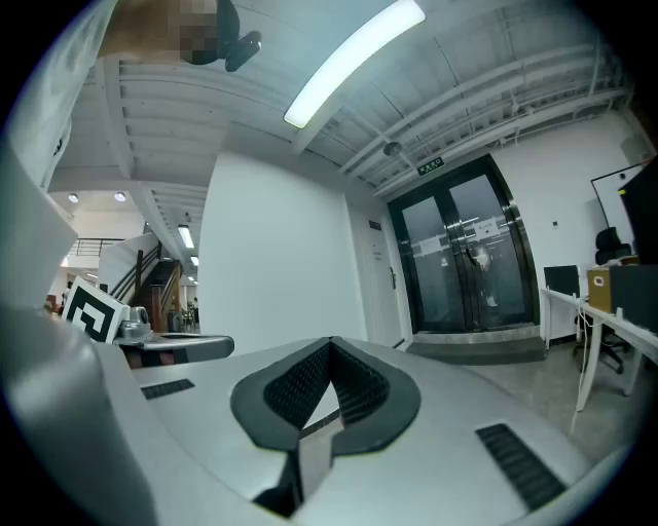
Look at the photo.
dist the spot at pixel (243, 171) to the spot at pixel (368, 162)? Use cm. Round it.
151 cm.
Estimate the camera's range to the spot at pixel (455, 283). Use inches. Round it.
75 in.
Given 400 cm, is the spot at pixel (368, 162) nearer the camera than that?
Yes.
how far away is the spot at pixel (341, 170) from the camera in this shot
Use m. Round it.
1.88 m.
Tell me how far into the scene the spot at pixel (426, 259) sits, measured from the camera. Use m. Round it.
2.30 m.
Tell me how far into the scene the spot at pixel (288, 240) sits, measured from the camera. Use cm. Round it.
121 cm.
